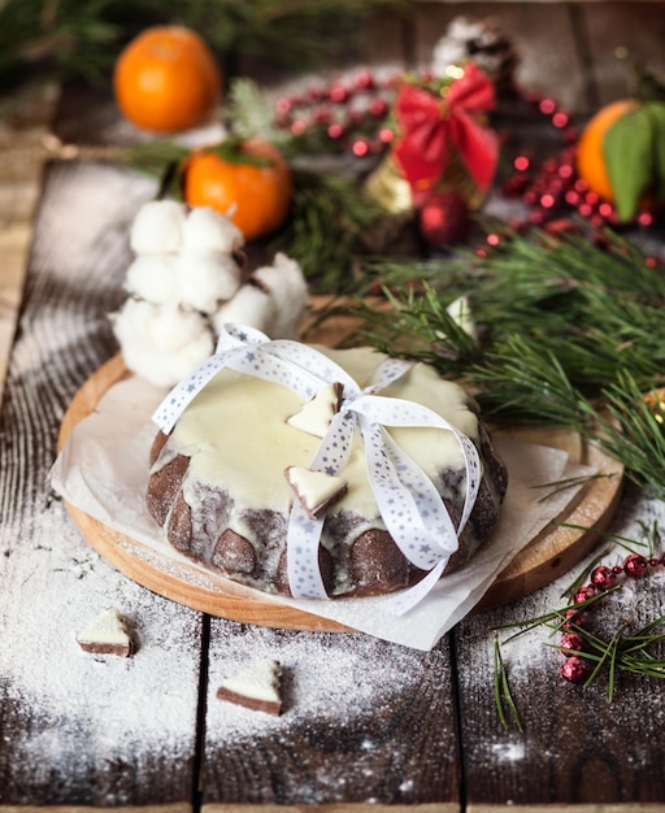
How wide is the tangerine with green leaf @ column 242, row 185 where the fingers would close on it in centimeters?
Answer: about 7.7cm
Give me the width of the ribbon bow @ column 334, row 450, please. [centimeters]
Answer: about 16.4cm
Which has more distance from the camera: the ribbon bow @ column 334, row 450 or the tangerine with green leaf @ column 242, row 185?
Answer: the tangerine with green leaf
How long is the chocolate bundt cake, as best you can tell in centimeters?
Answer: about 18.4cm
